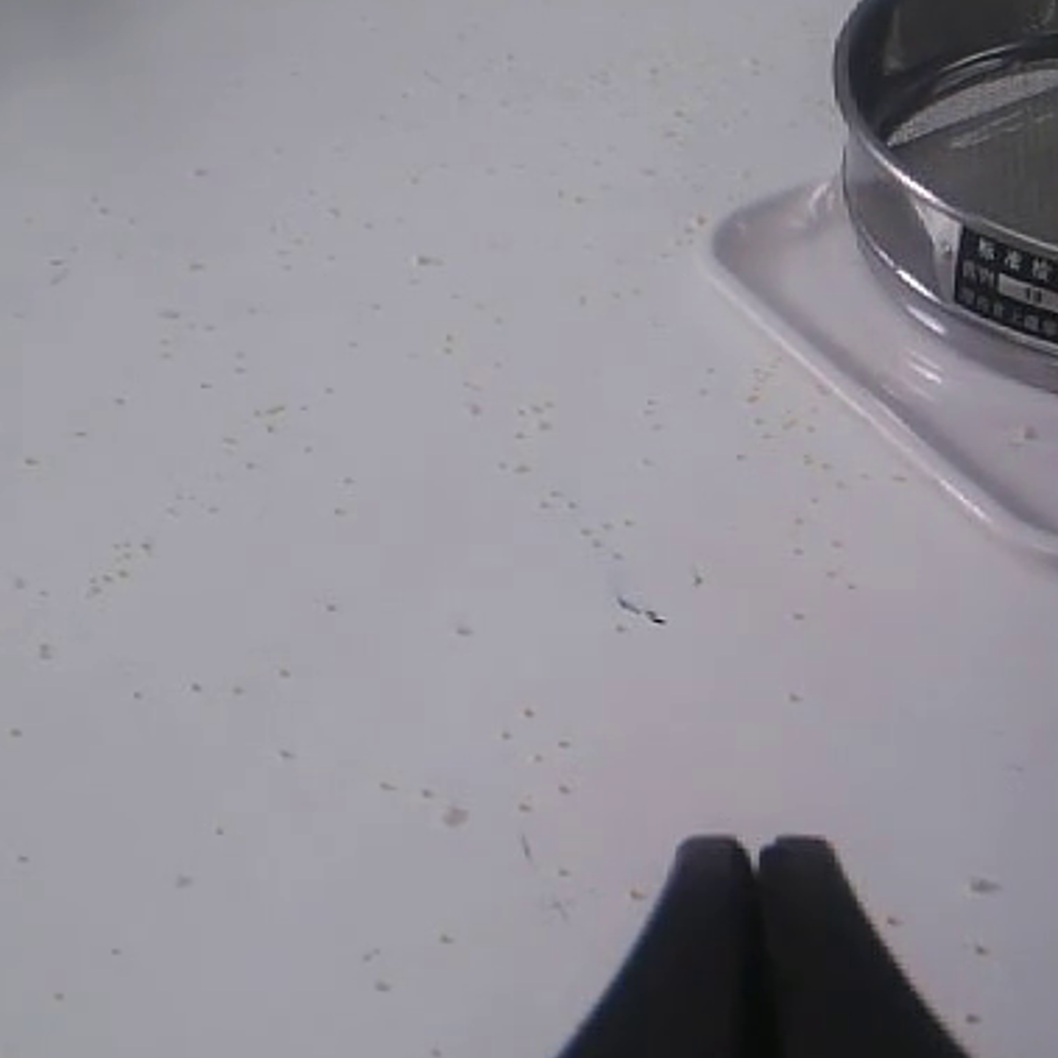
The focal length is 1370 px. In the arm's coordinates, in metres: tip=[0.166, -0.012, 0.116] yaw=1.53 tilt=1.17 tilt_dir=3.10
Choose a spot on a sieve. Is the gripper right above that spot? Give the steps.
Sieve: at (1011, 96)
Where the gripper would land: below the picture
Error right in the picture ≈ 0.091 m
Error up in the picture ≈ 0.376 m
Picture right, in the arm's axes = (cos(yaw), sin(yaw)) = (cos(1.53), sin(1.53)) = (0.041, 0.999)
Picture up, in the arm's axes = (-sin(yaw), cos(yaw)) = (-0.999, 0.041)
Move = error right × picture right + error up × picture up = 0.091 × (0.041, 0.999) + 0.376 × (-0.999, 0.041) = (-0.372, 0.106) m
Goal = tip + move = (0.166, -0.012) + (-0.372, 0.106) = (-0.206, 0.094) m
Distance to move = √((-0.372)² + 0.106²) = 0.387 m
Lined up (within 0.02 m)? 0.387 ≥ 0.02, so no
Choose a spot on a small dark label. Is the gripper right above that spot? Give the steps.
Small dark label: at (1051, 300)
Where the gripper would land: below the picture
Error right in the picture ≈ 0.078 m
Error up in the picture ≈ 0.230 m
Picture right, in the arm's axes = (cos(yaw), sin(yaw)) = (cos(1.53), sin(1.53)) = (0.041, 0.999)
Picture up, in the arm's axes = (-sin(yaw), cos(yaw)) = (-0.999, 0.041)
Move = error right × picture right + error up × picture up = 0.078 × (0.041, 0.999) + 0.230 × (-0.999, 0.041) = (-0.227, 0.087) m
Goal = tip + move = (0.166, -0.012) + (-0.227, 0.087) = (-0.061, 0.075) m
Distance to move = √((-0.227)² + 0.087²) = 0.243 m
Lined up (within 0.02 m)? 0.243 ≥ 0.02, so no
